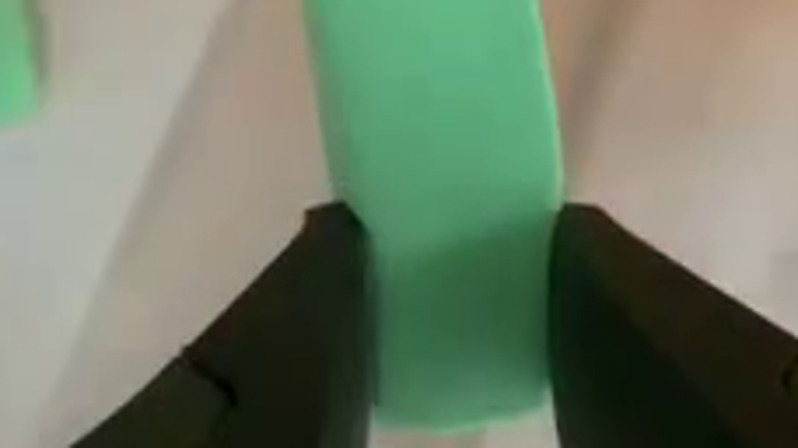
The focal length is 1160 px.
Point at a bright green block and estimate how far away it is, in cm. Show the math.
Position in the image: (439, 131)
Endpoints: (323, 134), (552, 99)
Apparent size = √((552 − 323)² + (134 − 99)²) = 232 px
Real size ≈ 2.2 cm
Distance = focal length × real size ÷ apparent size = 1160 × 2.2 ÷ 232 = 11.0 cm
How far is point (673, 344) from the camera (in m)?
0.080
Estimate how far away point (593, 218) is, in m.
0.106
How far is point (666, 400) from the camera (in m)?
0.079
